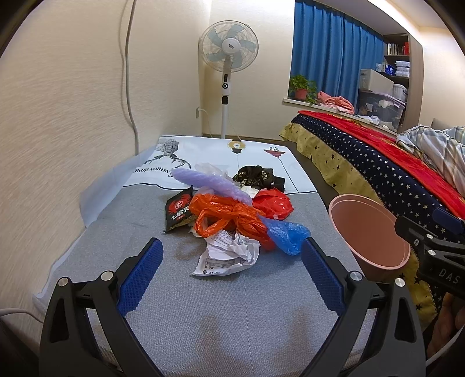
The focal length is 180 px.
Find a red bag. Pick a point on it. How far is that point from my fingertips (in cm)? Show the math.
Where the fingertips would meet: pixel (232, 236), depth ≈ 13.1 cm
Red bag: pixel (273, 203), depth ≈ 31.8 cm
Forward = object depth - fingertip depth = 31.8 - 13.1 = 18.7 cm
Right of the fingertips ≈ 7.4 cm
Down from the fingertips ≈ -1.0 cm
Straight-line distance = √(forward² + right² + down²) = √(18.7² + 7.4² + (-1.0)²) = 20.1 cm
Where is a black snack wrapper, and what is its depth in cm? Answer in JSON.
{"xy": [178, 210], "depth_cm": 28.5}
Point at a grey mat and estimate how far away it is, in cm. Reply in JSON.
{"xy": [203, 304], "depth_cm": 17.5}
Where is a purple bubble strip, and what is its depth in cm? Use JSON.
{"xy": [212, 183], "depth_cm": 27.2}
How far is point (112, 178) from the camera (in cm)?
33.4
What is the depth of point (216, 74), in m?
1.348
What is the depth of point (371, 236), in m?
0.394
